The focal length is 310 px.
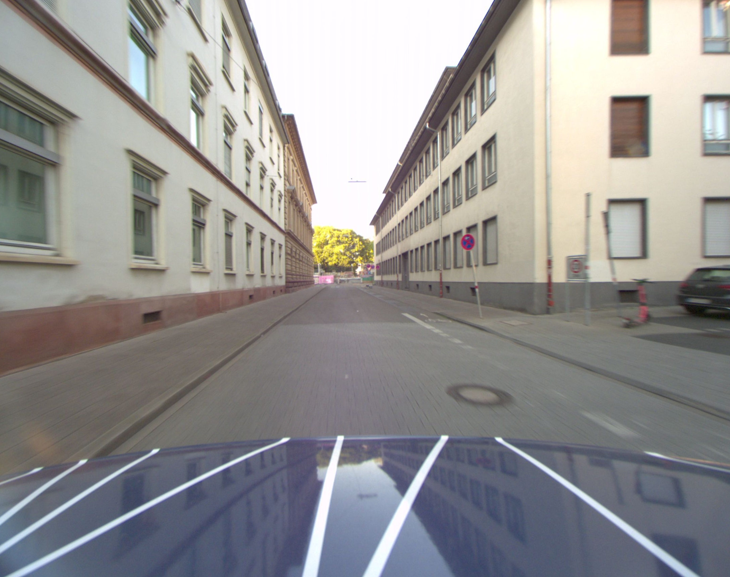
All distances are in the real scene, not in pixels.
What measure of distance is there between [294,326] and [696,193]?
14432 mm

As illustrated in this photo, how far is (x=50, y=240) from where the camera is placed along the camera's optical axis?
16.0ft

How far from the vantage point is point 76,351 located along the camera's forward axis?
5205mm

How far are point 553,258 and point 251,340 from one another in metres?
10.2

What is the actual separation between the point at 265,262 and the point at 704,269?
66.1 feet

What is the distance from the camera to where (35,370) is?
446 centimetres

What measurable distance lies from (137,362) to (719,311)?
13876 millimetres

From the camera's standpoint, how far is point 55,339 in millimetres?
4780

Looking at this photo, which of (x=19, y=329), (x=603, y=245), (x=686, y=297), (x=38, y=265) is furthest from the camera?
(x=603, y=245)

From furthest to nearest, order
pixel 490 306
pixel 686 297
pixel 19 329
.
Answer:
1. pixel 490 306
2. pixel 686 297
3. pixel 19 329

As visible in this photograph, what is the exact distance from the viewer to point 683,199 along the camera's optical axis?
1132cm

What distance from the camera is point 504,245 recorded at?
12.8m

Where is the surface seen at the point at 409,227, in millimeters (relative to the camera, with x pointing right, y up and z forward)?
(4046, 5724, 29363)

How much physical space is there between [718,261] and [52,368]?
18.6m

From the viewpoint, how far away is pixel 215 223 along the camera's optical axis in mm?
11619

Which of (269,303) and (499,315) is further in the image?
(269,303)

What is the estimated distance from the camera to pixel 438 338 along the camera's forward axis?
8.63m

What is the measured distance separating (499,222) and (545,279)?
3.30 metres

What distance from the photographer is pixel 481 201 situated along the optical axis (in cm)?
1472

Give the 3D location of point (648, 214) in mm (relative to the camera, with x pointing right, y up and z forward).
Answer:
(9477, 2505, 11142)

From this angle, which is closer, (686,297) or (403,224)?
(686,297)

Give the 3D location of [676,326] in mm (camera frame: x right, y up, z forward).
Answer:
(8296, -994, 8995)

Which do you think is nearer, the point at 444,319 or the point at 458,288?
the point at 444,319
